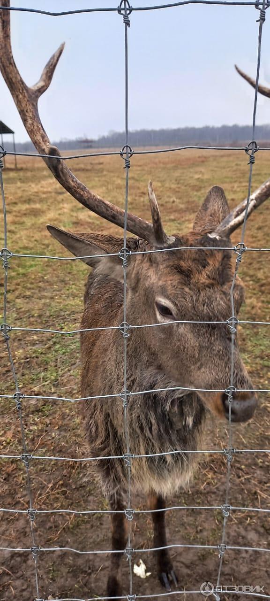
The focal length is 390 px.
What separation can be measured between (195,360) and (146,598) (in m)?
1.69

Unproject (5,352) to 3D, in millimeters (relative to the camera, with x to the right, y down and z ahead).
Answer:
(-1555, 624, 4734)

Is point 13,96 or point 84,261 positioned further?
point 84,261

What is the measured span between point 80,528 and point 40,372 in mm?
1931

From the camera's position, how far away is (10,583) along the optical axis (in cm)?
235

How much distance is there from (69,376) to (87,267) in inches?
140

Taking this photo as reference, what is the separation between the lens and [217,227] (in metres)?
1.91

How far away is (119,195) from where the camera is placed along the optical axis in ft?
49.5

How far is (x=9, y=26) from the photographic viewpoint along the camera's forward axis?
156cm

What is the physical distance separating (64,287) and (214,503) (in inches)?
173

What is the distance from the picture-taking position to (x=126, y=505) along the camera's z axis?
2441 millimetres

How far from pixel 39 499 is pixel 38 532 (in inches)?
9.9

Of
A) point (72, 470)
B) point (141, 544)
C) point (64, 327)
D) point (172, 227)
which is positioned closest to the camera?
point (141, 544)

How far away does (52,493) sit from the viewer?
2.93m

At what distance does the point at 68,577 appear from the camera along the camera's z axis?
239 centimetres

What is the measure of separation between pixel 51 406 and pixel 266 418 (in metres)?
2.02

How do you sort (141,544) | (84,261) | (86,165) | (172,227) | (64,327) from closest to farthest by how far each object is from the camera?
1. (84,261)
2. (141,544)
3. (64,327)
4. (172,227)
5. (86,165)

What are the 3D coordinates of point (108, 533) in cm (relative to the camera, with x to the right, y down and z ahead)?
(-18, 156, 264)

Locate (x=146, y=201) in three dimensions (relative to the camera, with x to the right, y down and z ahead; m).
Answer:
(0.41, -3.50, 13.95)

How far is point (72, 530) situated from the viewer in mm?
2672

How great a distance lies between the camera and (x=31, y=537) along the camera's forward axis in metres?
2.62

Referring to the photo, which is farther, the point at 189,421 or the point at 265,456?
the point at 265,456

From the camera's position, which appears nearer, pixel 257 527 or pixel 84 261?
pixel 84 261
